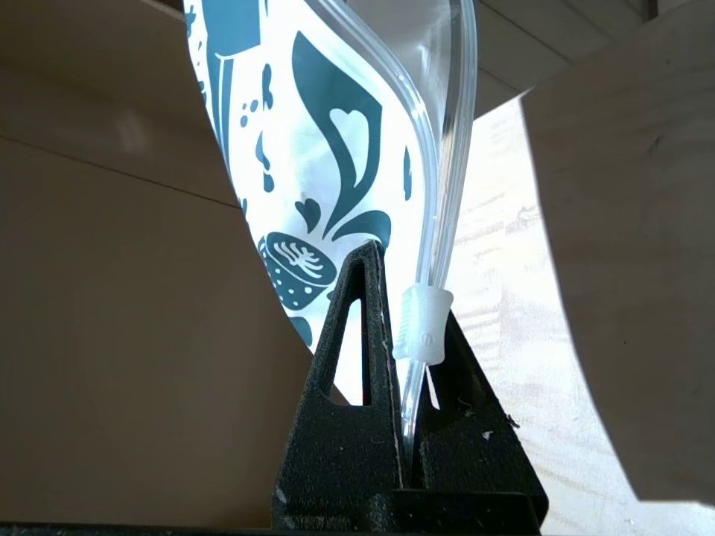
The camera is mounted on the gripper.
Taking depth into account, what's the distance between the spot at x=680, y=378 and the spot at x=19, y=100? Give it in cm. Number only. 46.8
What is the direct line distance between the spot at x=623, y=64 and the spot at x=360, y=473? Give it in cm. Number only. 26.7
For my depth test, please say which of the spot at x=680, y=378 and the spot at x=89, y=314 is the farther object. spot at x=89, y=314
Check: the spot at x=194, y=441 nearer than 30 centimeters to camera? Nope
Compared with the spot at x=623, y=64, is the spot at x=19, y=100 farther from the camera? Yep
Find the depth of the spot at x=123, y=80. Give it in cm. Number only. 36.5
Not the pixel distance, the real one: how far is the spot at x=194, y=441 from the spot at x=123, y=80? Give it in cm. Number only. 30.2
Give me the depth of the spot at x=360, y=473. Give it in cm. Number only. 7.3
